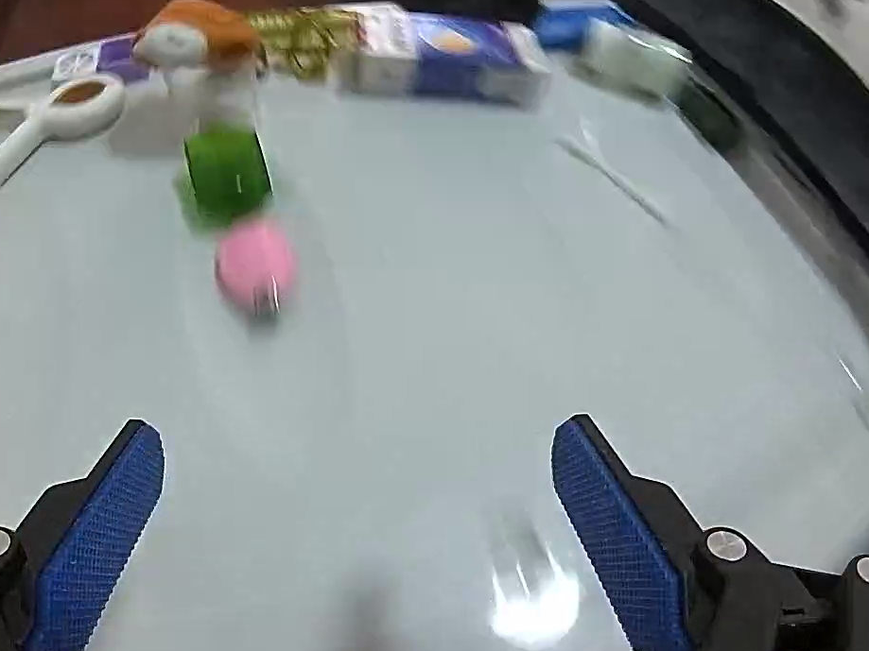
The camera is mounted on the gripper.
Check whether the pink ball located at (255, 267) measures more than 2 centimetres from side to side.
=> Yes
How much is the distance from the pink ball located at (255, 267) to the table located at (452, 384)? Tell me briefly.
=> Straight-line distance, the pink ball located at (255, 267) to the table located at (452, 384): 9.6 centimetres.
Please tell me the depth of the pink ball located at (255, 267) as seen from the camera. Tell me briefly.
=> The pink ball located at (255, 267) lies at roughly 24.8 centimetres from the camera.
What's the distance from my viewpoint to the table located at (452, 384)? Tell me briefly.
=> Measured from the camera, the table located at (452, 384) is 22.6 centimetres away.
